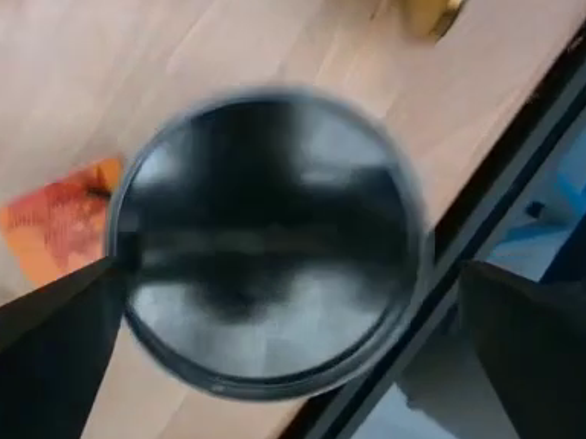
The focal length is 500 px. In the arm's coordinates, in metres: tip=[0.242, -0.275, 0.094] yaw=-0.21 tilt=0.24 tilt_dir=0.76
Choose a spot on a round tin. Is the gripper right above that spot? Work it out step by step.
Round tin: pixel (267, 265)
Where the gripper would land: (279, 264)
Error right in the picture ~ -0.003 m
Error up in the picture ~ -0.001 m
Picture right, in the arm's axes = (cos(yaw), sin(yaw)) = (cos(-0.21), sin(-0.21)) = (0.978, -0.208)
Picture up, in the arm's axes = (-sin(yaw), cos(yaw)) = (0.208, 0.978)
Move = error right * picture right + error up * picture up = -0.003 * (0.978, -0.208) + (-0.001) * (0.208, 0.978) = (-0.003, 0.000) m
Goal = tip + move = (0.242, -0.275) + (-0.003, 0.000) = (0.239, -0.275) m
Length of the move = sqrt((-0.003)**2 + 0.000**2) = 0.003 m
Lined up (within 0.02 m)? 0.003 < 0.02, so yes
